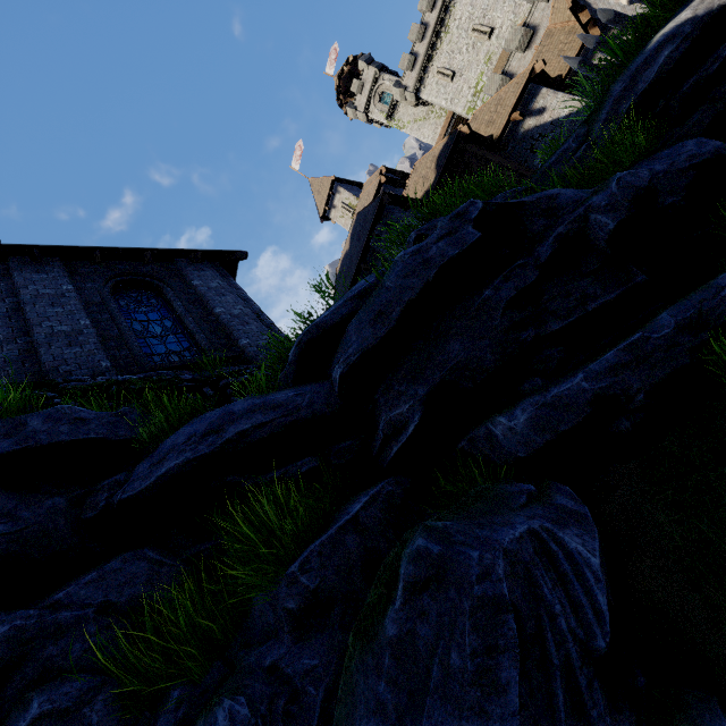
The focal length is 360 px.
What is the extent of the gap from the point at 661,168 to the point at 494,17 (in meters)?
42.1

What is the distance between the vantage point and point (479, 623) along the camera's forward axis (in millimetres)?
2002

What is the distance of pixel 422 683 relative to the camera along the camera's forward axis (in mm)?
2061

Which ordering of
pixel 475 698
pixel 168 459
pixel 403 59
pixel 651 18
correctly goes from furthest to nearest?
pixel 403 59, pixel 651 18, pixel 168 459, pixel 475 698

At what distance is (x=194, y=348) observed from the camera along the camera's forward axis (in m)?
9.11

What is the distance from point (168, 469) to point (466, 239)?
14.7ft

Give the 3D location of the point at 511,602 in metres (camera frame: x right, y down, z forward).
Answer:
(0.81, 1.32, 2.00)

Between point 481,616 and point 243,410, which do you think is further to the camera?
point 243,410

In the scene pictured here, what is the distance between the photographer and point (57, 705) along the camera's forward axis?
2912 millimetres

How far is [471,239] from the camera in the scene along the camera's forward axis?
14.1 feet

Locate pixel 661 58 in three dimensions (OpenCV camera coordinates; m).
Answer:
(4.72, -4.80, 5.73)

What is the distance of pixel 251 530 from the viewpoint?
134 inches

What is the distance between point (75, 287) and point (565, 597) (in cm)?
1139

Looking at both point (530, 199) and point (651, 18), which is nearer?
point (530, 199)

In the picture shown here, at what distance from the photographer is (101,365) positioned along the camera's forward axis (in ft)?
23.7

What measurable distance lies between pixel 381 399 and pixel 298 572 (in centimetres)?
213

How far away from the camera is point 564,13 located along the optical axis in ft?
56.2

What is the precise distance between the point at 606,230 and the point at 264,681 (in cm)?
580

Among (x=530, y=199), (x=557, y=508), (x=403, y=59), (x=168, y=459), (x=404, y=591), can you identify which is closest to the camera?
(x=404, y=591)

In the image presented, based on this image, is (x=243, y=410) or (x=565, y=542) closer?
(x=565, y=542)

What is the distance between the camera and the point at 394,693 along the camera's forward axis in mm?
2113

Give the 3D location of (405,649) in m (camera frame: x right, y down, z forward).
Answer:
(0.26, 1.74, 2.20)

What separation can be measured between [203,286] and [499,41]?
40.2 m
